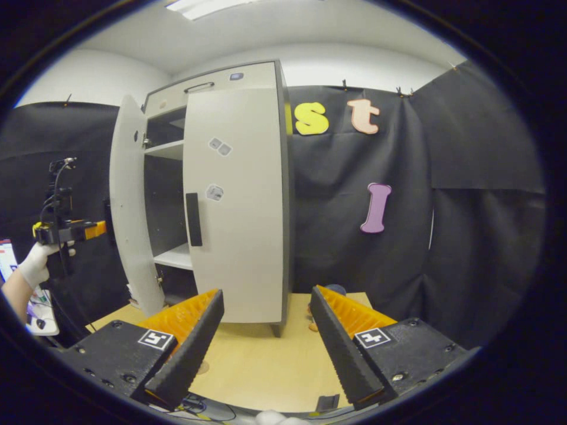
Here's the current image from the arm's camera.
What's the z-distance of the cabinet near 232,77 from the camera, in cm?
Around 43.4 cm.
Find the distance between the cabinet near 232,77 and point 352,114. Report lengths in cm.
Estimated: 70.2 cm.
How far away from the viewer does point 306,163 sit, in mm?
Approximately 926 mm.
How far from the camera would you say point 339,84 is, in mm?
Roughly 863 mm from the viewpoint.
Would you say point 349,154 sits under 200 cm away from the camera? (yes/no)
yes
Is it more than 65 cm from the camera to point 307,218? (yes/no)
yes
